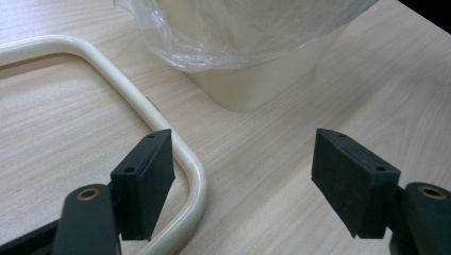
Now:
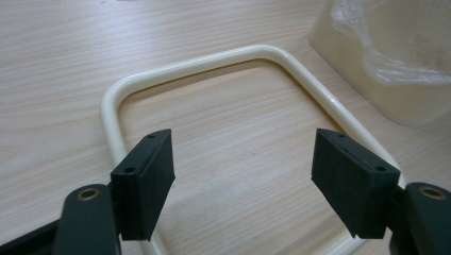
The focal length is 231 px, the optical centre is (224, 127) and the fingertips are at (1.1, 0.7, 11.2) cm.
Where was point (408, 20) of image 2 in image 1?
out of view
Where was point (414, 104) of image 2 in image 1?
[235, 88]
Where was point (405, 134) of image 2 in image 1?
[238, 121]
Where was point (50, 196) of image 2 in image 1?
out of view
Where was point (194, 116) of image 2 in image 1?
out of view
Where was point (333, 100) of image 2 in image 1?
[139, 97]
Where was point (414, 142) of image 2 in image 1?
[245, 129]
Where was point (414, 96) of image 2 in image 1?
[230, 79]
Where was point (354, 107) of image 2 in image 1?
[182, 99]
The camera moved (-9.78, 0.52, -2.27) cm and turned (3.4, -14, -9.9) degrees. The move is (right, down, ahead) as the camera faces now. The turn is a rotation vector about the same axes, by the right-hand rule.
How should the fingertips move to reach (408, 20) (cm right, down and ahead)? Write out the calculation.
Match in image 1: out of view, so can't triangulate
Estimated depth ~ 15.9 cm
Right of the camera ~ 12.9 cm
Down from the camera ~ -7.4 cm
Offset = (right, down, depth) - fingertips = (12.9, -7.4, 15.9) - (1.1, 0.7, 11.2) = (11.8, -8.1, 4.7) cm
If I closed now, would that point be between the fingertips? no
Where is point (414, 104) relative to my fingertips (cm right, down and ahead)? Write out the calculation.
Match in image 1: (235, 88)
Lens distortion: small
With the camera's turn undone = (235, 88) rotated by (-3.4, 14, 9.9) degrees = (299, 108)
Disparity in x = 299 - 414 = -115 px
Pixels from centre = 299 - 224 = 75 px
Depth = (focal length * move right - pixels from centre * move ahead) / disparity = (231 * (-9.78) - 75 * (-2.27)) / (-115) = (-2259.18 - (-170.25)) / (-115) = -2088.93 / (-115) = 18.2 cm
Right of the camera ~ 15.2 cm
Down from the camera ~ -1.8 cm
Offset = (right, down, depth) - fingertips = (15.2, -1.8, 18.2) - (1.1, 0.7, 11.2) = (14.1, -2.5, 7.0) cm
If I closed now, would that point be between the fingertips? no
